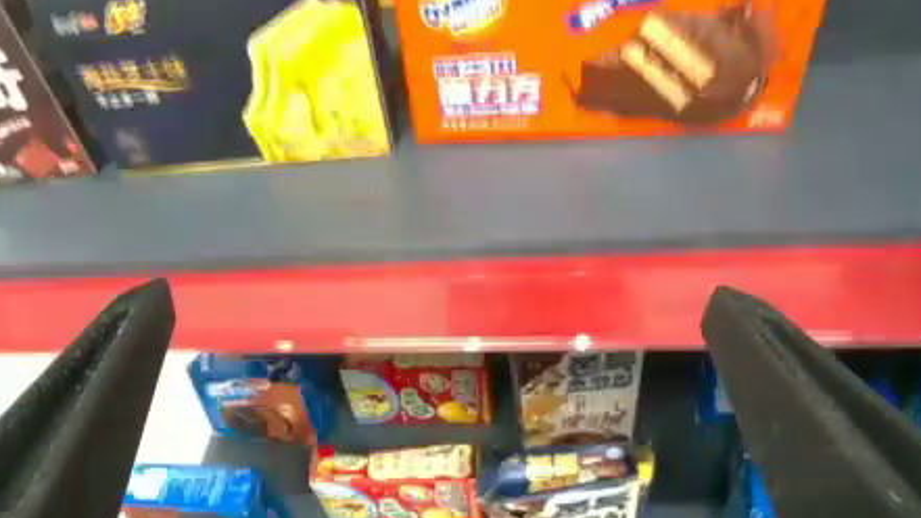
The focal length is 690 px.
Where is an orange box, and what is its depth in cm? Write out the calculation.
Location: (604, 44)
Edge pixels: (402, 52), (811, 52)
Size in pixels = 811 - 402 = 409 px
Real size ≈ 17.2 cm
Depth = focal length × real size / size in pixels = 690 × 17.2 / 409 = 29.0 cm
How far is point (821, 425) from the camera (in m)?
0.092
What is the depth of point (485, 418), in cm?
69.1
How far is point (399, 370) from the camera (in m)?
0.667
